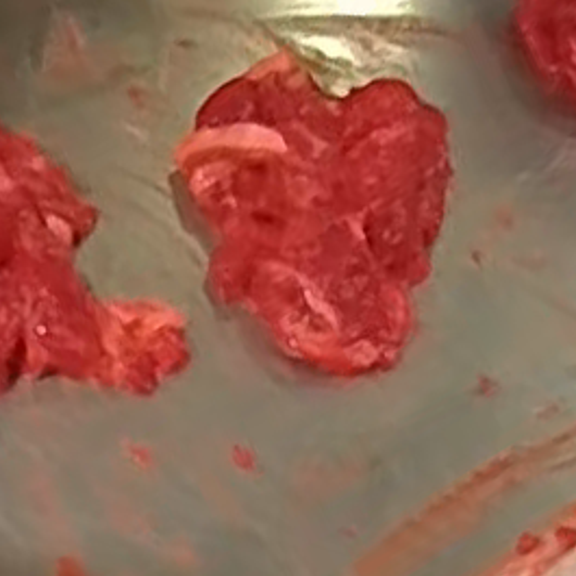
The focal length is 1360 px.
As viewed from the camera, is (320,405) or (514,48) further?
(514,48)

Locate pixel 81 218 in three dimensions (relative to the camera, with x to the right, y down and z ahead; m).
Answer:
(-0.099, -0.033, 0.655)

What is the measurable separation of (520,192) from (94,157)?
22.1 cm

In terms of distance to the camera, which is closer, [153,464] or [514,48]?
[153,464]

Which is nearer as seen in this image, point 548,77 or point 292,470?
point 292,470

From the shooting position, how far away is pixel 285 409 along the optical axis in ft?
2.04

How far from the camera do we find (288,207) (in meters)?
0.65

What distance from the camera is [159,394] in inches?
24.33

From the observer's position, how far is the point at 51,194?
64.6 cm

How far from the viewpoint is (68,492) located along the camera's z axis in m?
0.58

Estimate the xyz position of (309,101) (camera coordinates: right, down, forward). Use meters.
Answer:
(0.011, -0.094, 0.696)

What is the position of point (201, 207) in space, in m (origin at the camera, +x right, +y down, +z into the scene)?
(-0.042, -0.039, 0.662)

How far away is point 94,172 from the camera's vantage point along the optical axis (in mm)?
706

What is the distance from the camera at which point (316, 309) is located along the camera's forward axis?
62.6cm

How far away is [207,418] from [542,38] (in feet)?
0.95

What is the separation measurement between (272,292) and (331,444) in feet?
0.25

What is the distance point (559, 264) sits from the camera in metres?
0.69

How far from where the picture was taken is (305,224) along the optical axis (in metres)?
0.64

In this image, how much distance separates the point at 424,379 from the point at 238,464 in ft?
0.33

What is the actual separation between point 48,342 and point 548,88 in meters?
0.32

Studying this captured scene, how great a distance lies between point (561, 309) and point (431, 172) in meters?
0.09
